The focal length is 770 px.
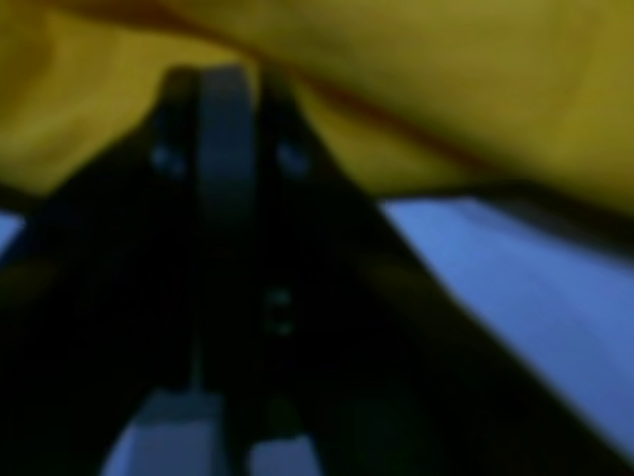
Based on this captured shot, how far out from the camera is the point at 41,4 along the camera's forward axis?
13.1 centimetres

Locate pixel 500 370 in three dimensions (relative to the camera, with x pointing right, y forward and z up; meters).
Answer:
(0.015, 0.070, -0.011)

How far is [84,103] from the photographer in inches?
4.97

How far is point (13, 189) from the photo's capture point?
121mm

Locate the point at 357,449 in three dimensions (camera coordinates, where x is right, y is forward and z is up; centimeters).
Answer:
(0.4, 8.1, -2.1)

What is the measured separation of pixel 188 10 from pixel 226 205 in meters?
0.048

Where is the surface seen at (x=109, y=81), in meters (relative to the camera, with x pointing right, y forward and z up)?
(-0.036, 0.128, 0.027)

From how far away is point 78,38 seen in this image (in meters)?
0.130

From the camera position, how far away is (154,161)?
0.090m

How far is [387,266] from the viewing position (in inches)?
3.15

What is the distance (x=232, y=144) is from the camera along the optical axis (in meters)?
0.096

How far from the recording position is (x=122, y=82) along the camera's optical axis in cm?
12.7

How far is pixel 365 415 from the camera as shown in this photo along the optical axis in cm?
7.8

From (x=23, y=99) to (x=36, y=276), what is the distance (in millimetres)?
65
